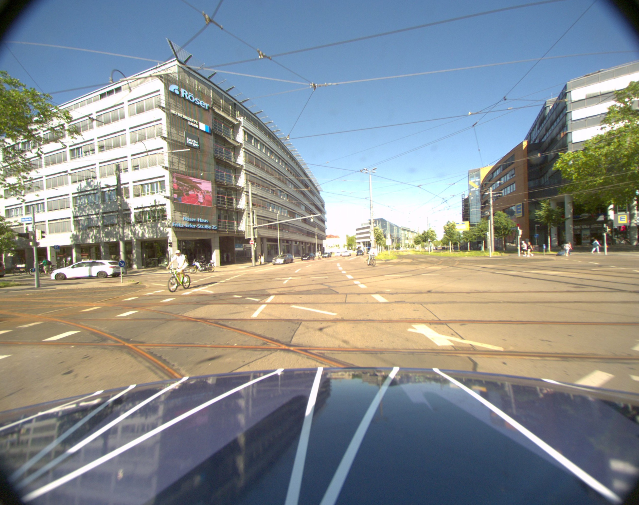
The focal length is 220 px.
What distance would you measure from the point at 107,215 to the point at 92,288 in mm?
23932

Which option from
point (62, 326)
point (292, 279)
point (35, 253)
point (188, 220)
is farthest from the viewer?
point (35, 253)

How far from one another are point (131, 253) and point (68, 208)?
10801 mm

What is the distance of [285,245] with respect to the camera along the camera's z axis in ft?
156

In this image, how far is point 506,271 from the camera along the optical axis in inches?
523

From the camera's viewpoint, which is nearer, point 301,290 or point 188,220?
point 301,290

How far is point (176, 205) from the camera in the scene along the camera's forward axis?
26.1m

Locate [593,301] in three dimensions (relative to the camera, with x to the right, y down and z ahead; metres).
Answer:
(7.81, 1.32, 6.42)

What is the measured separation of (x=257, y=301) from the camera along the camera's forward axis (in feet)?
25.6

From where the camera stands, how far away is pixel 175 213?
25.6 metres

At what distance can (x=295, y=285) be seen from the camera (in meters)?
11.0

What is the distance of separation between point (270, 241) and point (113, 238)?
21671 mm

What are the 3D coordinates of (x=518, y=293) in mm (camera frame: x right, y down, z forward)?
(6660, 1295, 7544)

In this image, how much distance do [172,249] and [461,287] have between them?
1110 inches

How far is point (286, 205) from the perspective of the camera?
45.7 metres

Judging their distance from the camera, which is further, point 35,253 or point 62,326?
point 35,253

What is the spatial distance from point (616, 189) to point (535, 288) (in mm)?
33833

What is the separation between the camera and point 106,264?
1855 centimetres

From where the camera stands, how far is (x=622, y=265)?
14.0 meters

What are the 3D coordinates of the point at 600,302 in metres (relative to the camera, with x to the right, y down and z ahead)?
(7.60, 1.30, 6.09)

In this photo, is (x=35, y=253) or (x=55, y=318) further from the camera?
(x=35, y=253)

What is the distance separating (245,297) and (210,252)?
101 ft

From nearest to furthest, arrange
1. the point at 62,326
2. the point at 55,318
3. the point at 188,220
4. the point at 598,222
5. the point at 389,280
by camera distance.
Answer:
the point at 62,326
the point at 55,318
the point at 389,280
the point at 188,220
the point at 598,222
